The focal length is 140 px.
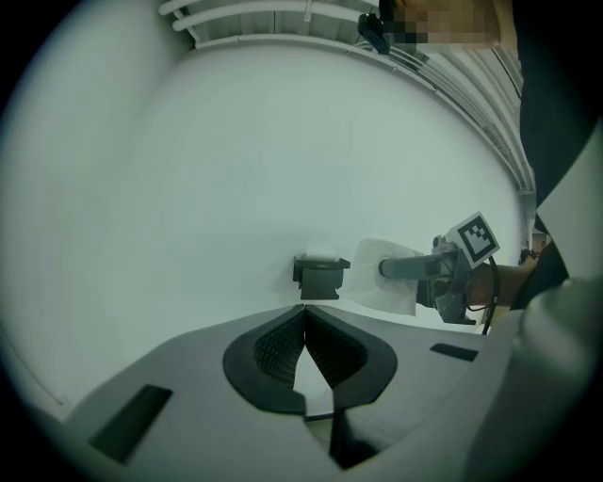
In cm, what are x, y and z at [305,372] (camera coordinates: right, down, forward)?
(1.6, 61.4, 51.6)

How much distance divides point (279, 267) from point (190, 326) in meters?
0.459

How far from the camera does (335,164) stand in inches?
21.46

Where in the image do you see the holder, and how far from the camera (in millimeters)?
(320, 274), 442 millimeters

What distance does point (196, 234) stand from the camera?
463mm

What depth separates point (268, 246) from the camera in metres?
0.507

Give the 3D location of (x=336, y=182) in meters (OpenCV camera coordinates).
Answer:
(0.140, -0.235, 0.545)

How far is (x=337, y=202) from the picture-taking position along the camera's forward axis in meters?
0.544

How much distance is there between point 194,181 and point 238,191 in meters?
0.200

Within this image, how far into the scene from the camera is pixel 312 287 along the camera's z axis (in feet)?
1.452

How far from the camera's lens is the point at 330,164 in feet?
1.778

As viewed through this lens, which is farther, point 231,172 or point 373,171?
point 373,171

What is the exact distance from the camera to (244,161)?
49.3 centimetres

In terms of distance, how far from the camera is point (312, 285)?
0.442m

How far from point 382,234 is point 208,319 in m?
0.801

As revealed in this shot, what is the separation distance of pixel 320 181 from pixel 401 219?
0.424m

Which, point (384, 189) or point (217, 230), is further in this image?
point (384, 189)
